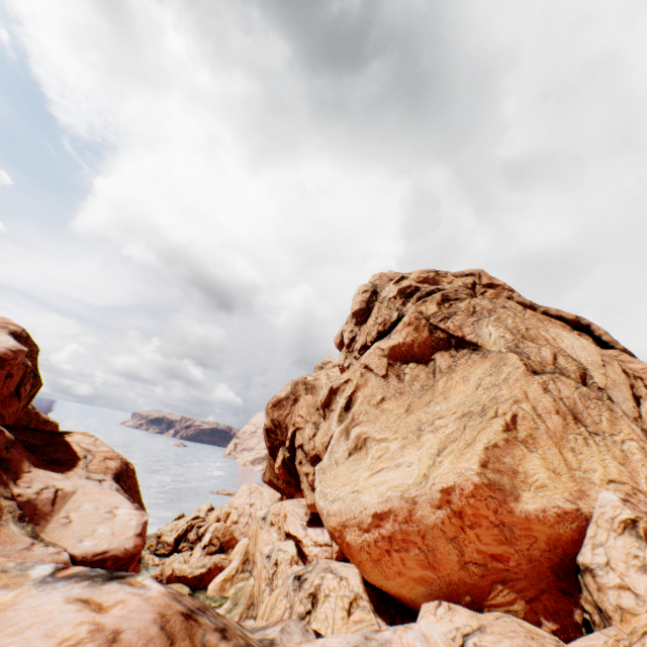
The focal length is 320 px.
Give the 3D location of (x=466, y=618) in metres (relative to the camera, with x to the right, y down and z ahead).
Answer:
(5.07, 10.44, 11.46)

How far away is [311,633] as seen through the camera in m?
5.66

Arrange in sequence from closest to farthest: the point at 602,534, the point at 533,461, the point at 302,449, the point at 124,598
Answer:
the point at 124,598 < the point at 602,534 < the point at 533,461 < the point at 302,449

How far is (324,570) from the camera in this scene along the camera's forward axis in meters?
16.5

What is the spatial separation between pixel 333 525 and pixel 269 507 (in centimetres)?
3130

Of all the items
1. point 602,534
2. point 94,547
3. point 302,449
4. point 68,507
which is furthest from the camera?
point 302,449

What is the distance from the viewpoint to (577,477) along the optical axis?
14383 mm

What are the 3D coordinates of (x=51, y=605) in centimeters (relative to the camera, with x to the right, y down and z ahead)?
(-282, 292, 335)

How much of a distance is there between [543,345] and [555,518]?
12.4 metres

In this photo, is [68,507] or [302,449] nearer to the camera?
[68,507]

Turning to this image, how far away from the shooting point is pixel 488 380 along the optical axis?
62.7 ft

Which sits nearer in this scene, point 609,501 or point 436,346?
point 609,501

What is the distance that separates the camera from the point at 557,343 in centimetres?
2252

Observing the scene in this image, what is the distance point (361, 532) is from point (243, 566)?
34.2m

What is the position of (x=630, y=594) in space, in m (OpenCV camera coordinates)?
(10.02, 8.86, 10.56)

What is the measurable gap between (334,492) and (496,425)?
857cm

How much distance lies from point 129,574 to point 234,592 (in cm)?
3700

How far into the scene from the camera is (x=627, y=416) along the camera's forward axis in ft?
59.0

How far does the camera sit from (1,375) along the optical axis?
22141mm

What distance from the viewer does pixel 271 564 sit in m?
28.3

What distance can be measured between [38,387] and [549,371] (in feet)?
133

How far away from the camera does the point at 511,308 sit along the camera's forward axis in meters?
25.4

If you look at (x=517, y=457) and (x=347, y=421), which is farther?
(x=347, y=421)
